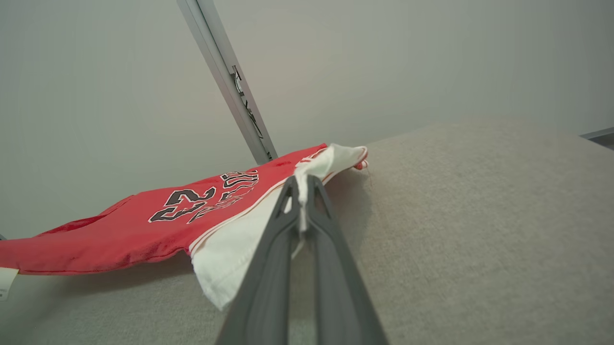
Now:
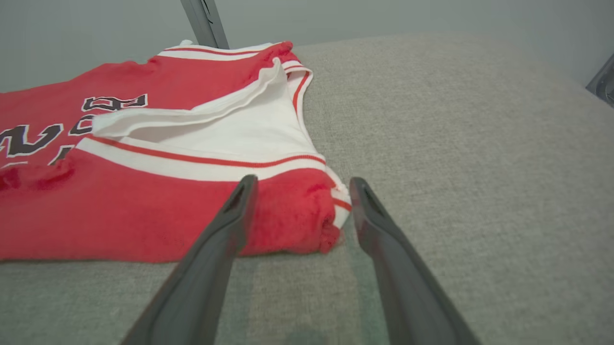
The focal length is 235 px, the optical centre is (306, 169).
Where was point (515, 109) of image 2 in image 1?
[541, 185]
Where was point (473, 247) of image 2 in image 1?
[535, 318]
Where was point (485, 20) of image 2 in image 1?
[495, 91]
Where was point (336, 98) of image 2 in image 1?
[386, 200]
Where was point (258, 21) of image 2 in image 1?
[300, 133]
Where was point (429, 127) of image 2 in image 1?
[470, 215]
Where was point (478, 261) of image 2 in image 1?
[543, 330]
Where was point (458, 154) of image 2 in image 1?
[501, 235]
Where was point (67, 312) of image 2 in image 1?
out of view
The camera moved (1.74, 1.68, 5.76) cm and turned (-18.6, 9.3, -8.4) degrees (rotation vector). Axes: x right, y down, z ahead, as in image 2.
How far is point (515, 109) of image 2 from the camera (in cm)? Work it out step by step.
Match in image 1: (541, 185)
Lens distortion: too large to triangulate
Depth by eye ≈ 16.6 cm
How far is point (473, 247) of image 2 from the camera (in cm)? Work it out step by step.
Match in image 1: (535, 318)
Lens distortion: too large to triangulate
Depth by eye ≈ 10.6 cm
